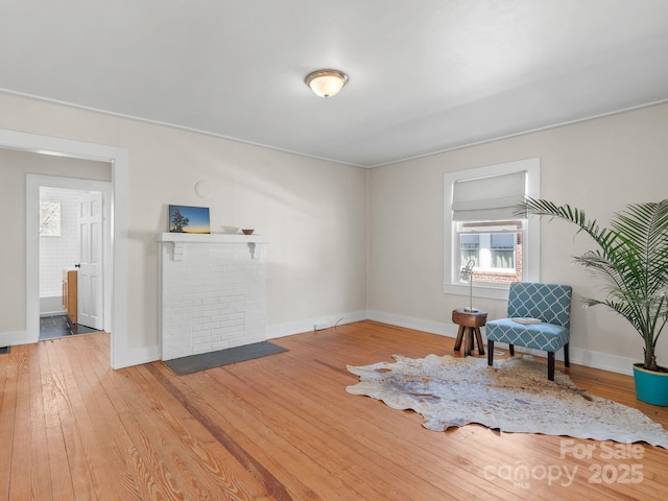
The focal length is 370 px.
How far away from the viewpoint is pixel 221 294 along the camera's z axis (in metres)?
4.48

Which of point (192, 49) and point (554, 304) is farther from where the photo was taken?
point (554, 304)

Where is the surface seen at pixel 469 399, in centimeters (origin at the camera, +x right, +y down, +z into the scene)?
(111, 122, 301)

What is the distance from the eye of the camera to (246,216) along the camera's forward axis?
4828 millimetres

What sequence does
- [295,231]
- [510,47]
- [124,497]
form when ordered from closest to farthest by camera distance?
[124,497]
[510,47]
[295,231]

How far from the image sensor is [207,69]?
2.81 meters

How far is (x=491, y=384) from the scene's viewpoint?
10.9 feet

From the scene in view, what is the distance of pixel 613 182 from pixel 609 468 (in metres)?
2.85

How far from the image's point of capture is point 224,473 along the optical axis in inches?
80.6

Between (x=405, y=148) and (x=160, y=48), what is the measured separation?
11.1 feet

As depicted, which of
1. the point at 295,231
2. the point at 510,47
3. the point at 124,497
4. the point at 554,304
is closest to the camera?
the point at 124,497

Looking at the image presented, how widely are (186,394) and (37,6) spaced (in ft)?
9.37

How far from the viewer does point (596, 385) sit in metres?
3.32

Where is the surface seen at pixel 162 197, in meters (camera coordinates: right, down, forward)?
(-1.94, -0.60, 4.14)

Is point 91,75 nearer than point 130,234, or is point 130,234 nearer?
point 91,75

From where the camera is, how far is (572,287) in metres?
3.97

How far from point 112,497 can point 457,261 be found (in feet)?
14.6

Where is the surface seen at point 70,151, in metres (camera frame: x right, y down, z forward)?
(-2.56, -0.96, 3.55)

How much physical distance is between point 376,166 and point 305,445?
4745 mm

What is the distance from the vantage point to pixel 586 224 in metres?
3.86

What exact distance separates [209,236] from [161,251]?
54cm

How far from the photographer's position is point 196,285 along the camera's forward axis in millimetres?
4273

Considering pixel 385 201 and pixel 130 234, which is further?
pixel 385 201
